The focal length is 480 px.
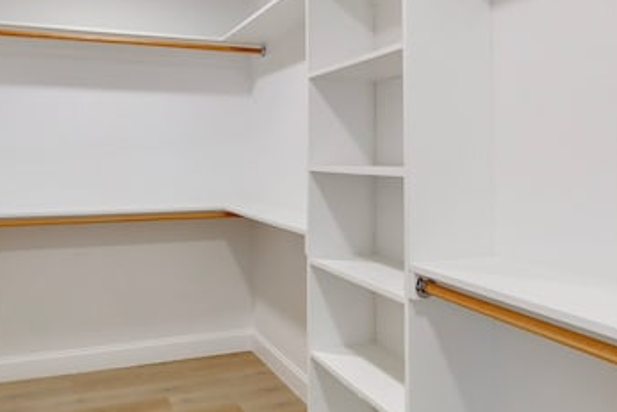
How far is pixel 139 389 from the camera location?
2.64 meters

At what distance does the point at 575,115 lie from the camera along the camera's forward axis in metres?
1.37

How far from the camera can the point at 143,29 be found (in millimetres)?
2810

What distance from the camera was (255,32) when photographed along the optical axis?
2.63 meters

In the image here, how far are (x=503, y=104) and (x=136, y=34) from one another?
6.22 ft

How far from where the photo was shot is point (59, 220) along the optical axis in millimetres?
2363

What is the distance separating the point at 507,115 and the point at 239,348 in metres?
2.33

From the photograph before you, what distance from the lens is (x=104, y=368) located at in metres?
2.84

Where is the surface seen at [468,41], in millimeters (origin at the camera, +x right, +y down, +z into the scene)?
(459, -499, 1509)

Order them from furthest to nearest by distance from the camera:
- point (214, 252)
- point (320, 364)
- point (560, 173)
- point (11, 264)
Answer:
point (214, 252)
point (11, 264)
point (320, 364)
point (560, 173)

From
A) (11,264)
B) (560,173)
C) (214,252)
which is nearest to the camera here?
(560,173)

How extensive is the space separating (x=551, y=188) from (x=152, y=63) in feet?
7.45

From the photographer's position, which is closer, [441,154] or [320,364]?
[441,154]

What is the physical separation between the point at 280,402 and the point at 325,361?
86 centimetres

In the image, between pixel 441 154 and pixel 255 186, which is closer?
pixel 441 154

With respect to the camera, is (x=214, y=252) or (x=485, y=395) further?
(x=214, y=252)

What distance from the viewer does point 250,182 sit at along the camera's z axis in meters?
3.10

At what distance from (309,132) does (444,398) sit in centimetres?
100

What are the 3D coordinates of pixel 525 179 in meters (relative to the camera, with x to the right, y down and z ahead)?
(0.59, -0.09, 1.50)

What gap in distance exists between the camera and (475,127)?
5.05 ft

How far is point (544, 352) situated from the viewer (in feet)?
4.98

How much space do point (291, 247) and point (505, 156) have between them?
4.86ft

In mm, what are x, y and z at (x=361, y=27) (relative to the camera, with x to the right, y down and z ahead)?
(200, -737, 1974)
